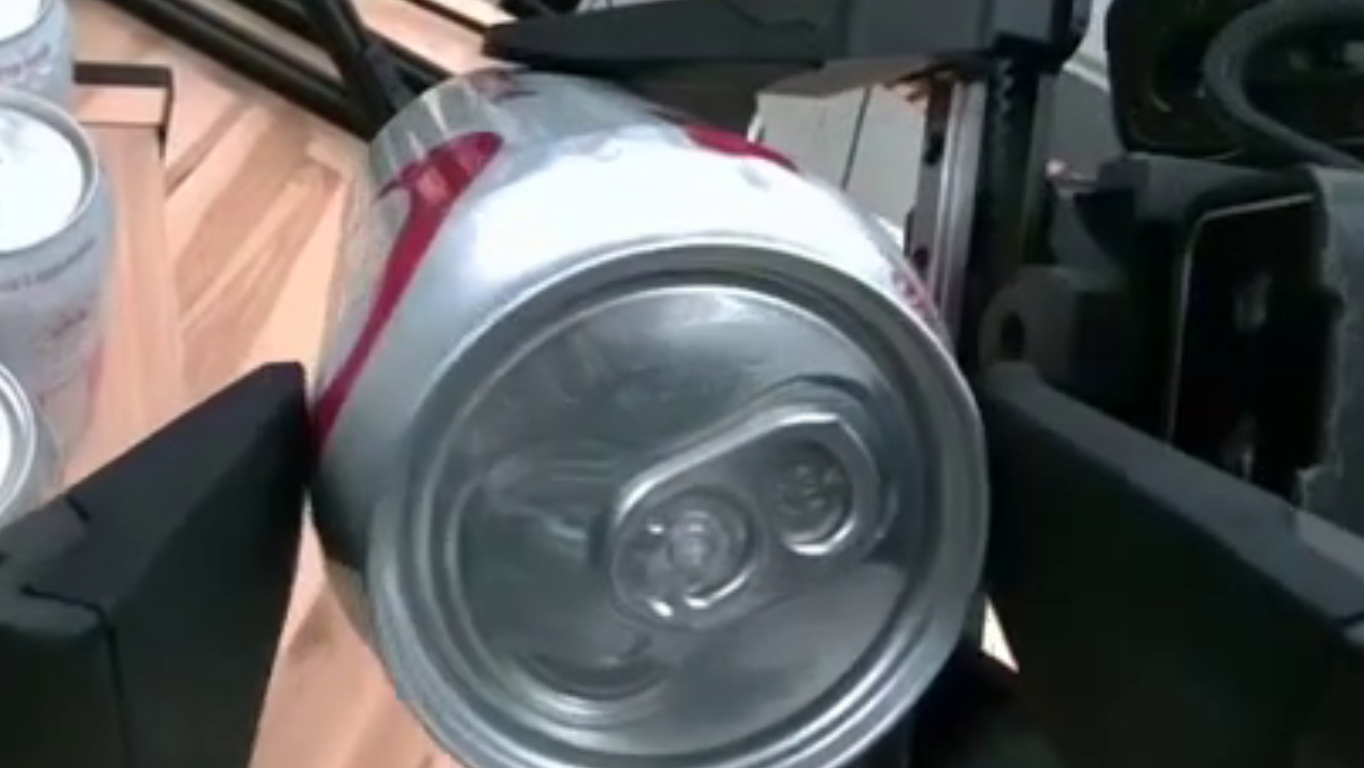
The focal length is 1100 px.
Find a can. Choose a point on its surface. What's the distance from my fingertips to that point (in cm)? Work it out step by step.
Where the fingertips would meet: pixel (648, 419), depth ≈ 10.9 cm
Can: pixel (654, 492), depth ≈ 9.6 cm
Forward = object depth - fingertip depth = 9.6 - 10.9 = -1.3 cm
Right of the fingertips ≈ -0.1 cm
Down from the fingertips ≈ 0.4 cm
Distance = √(forward² + right² + down²) = √((-1.3)² + (-0.1)² + 0.4²) = 1.4 cm
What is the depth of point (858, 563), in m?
0.10
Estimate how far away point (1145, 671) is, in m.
0.08
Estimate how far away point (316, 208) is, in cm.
64.7
